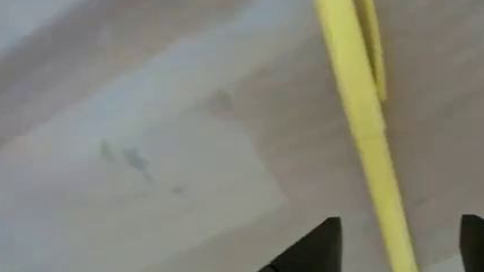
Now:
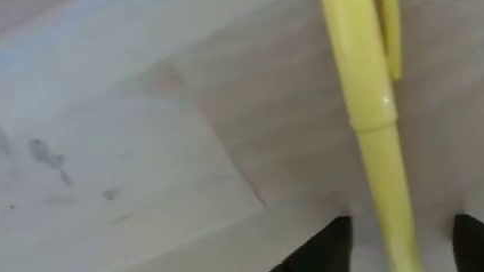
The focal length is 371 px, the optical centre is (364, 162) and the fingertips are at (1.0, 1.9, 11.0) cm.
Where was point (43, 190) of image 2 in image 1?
[132, 187]
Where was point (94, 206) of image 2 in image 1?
[165, 195]
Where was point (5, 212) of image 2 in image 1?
[104, 202]
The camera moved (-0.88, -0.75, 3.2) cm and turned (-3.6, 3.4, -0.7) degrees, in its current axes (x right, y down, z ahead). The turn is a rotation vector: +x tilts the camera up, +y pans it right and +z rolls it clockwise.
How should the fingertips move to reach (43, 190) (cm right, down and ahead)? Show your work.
Same point in image 1: (132, 187)
Lens distortion: small
Corrected for the turn = (132, 187) rotated by (3.6, -3.4, 0.7) degrees = (101, 161)
Parallax in x = 101 - 43 = 58 px
Pixels from centre = 101 - 364 = -263 px
Depth = (focal length * move right - pixels from centre * move ahead) / parallax = (371 * (-0.88) - (-263) * 3.2) / 58 = (-326.48 - (-841.6)) / 58 = 515.12 / 58 = 8.9 cm
Right of the camera = (x - centre x) * depth / focal length = (43 - 364) * 8.9 / 371 = -7.7 cm
Down from the camera = (y - centre y) * depth / focal length = (190 - 162) * 8.9 / 371 = 0.7 cm
Offset = (right, down, depth) - fingertips = (-7.7, 0.7, 8.9) - (1.0, 1.9, 11.0) = (-8.7, -1.2, -2.1) cm
Would the fingertips close on that exact spot? no
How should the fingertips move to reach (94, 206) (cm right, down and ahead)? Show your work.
Same point in image 1: (165, 195)
Lens distortion: small
Corrected for the turn = (165, 195) rotated by (3.6, -3.4, 0.7) degrees = (136, 170)
Parallax in x = 136 - 94 = 42 px
Pixels from centre = 136 - 364 = -228 px
Depth = (focal length * move right - pixels from centre * move ahead) / parallax = (371 * (-0.88) - (-228) * 3.2) / 42 = (-326.48 - (-729.6)) / 42 = 403.12 / 42 = 9.6 cm
Right of the camera = (x - centre x) * depth / focal length = (94 - 364) * 9.6 / 371 = -7.0 cm
Down from the camera = (y - centre y) * depth / focal length = (206 - 162) * 9.6 / 371 = 1.1 cm
Offset = (right, down, depth) - fingertips = (-7.0, 1.1, 9.6) - (1.0, 1.9, 11.0) = (-8.0, -0.8, -1.4) cm
Would the fingertips close on that exact spot? no
